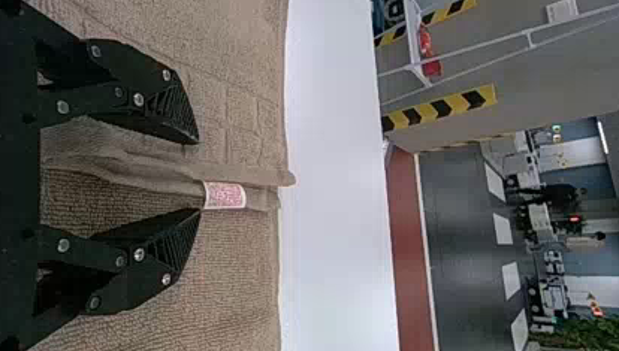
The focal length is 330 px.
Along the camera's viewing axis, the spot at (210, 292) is 199 mm out.
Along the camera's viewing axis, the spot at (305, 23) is 354 mm out.
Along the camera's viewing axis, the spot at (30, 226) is 99 mm out.
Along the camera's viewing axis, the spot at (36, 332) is 104 mm out.
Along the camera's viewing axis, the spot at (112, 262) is 125 mm out.
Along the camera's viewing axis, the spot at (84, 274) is 122 mm out.
